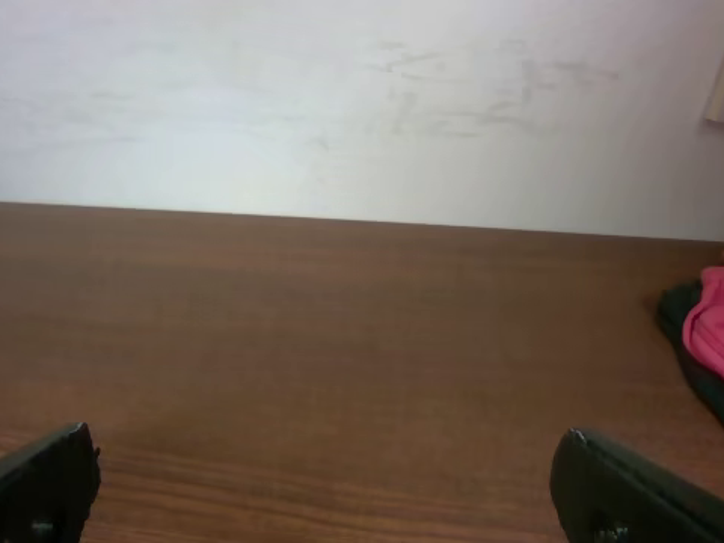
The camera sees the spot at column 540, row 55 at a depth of 53.1 cm.
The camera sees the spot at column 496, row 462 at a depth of 31.3 cm.
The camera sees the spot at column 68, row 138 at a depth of 59.6 cm.
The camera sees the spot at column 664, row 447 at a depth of 33.2 cm.
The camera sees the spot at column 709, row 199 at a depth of 60.3 cm.
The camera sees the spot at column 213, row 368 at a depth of 37.2 cm.
